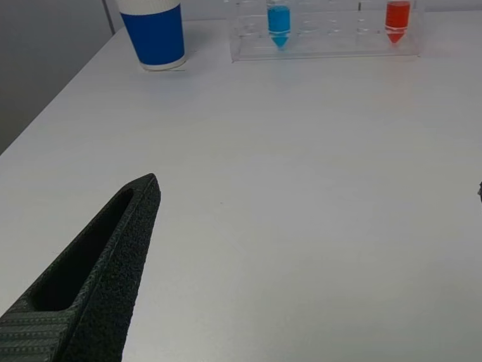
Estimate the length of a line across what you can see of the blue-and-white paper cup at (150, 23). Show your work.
Actual span ~ 6.5 cm
Edges: (126, 26), (181, 21)
Span in the image = sqrt((181 - 126)**2 + (26 - 21)**2) = 55 px
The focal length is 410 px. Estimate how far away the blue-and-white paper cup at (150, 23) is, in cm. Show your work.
Depth = focal length * actual span / span in the image = 410 * 6.5 / 55 = 48.5 cm
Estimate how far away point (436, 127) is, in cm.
39.5
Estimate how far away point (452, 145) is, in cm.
37.2
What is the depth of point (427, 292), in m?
0.253
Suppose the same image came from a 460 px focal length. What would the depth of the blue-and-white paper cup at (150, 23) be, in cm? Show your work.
Depth = focal length * actual span / span in the image = 460 * 6.5 / 55 = 54.4 cm
